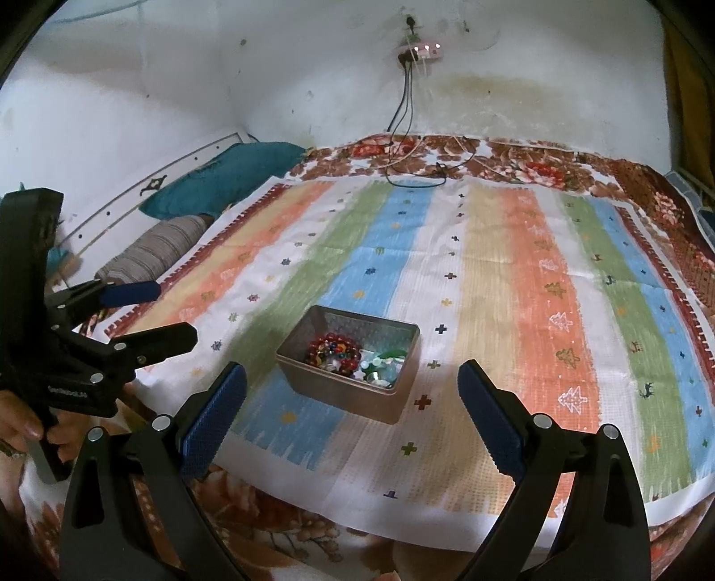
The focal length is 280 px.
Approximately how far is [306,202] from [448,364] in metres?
0.646

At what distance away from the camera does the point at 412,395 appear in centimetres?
29.4

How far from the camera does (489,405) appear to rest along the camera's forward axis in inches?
3.27

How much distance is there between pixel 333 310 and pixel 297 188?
724 millimetres

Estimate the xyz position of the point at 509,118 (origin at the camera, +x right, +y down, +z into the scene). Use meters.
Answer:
(0.575, -0.653, 0.767)

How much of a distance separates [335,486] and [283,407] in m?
0.120

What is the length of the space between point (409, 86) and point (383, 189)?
0.516 metres

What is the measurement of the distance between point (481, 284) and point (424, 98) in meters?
0.861

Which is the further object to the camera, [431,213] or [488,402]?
[431,213]

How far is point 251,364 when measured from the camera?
0.359m

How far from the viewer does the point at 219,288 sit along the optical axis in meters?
0.524

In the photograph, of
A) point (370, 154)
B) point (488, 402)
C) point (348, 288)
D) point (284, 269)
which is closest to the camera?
point (488, 402)

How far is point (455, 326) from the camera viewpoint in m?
0.359

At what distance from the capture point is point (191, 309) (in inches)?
18.88

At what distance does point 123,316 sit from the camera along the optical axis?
1.611 feet

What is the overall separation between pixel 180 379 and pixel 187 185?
825 mm

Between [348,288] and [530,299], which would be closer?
[530,299]

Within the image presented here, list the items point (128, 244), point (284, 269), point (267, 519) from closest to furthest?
1. point (267, 519)
2. point (284, 269)
3. point (128, 244)

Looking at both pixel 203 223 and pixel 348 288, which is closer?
pixel 348 288

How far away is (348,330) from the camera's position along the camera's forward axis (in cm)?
34.8

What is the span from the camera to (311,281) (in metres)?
0.493

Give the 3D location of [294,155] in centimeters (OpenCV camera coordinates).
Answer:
(-26.8, -58.8, 106.6)

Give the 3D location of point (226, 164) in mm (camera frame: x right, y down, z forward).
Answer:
(-521, -512, 930)
